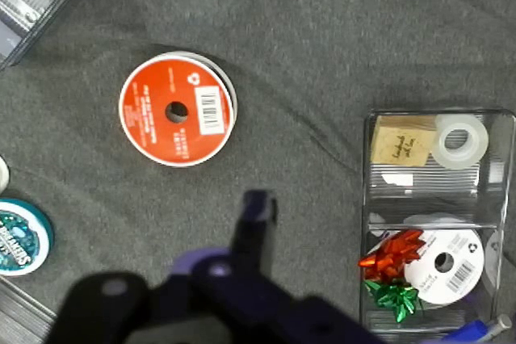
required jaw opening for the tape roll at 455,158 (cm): 5.2
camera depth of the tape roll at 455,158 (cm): 55.5
